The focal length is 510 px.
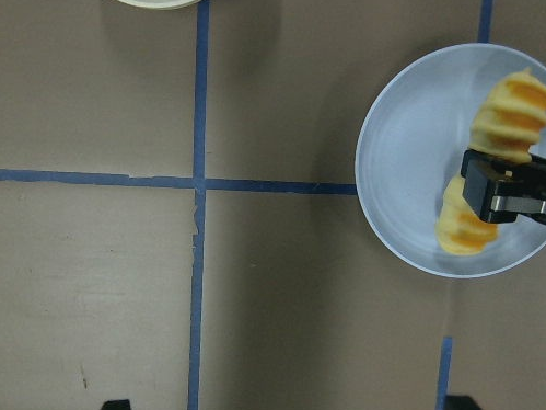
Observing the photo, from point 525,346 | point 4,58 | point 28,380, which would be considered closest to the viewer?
point 4,58

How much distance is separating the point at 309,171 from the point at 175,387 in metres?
0.24

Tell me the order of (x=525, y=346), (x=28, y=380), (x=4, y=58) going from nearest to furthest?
(x=4, y=58) < (x=28, y=380) < (x=525, y=346)

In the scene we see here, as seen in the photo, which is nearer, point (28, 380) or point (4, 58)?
point (4, 58)

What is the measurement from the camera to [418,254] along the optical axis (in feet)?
1.52

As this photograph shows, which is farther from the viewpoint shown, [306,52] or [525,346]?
[525,346]

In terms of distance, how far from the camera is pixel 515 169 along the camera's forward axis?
35.4 cm

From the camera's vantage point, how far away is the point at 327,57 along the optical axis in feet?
1.48

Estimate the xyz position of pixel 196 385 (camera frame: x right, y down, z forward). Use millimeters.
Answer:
(-73, 172, 475)

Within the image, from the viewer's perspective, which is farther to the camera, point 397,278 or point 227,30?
point 397,278

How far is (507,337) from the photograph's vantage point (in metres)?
0.49

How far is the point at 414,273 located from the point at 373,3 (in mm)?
243

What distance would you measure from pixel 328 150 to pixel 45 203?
0.847 feet

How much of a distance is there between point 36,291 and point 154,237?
12.0 cm

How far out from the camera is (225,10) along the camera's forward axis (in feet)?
1.44

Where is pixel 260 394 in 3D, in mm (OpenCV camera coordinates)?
(-12, 182, 481)

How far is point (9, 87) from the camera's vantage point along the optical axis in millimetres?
431

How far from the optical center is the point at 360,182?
0.44 meters

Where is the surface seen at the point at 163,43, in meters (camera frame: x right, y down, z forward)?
(-0.094, -0.139, 0.437)

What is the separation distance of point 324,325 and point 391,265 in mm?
83

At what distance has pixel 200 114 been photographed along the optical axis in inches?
17.60

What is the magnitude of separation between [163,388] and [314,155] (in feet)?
0.86

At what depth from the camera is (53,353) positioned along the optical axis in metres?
0.46
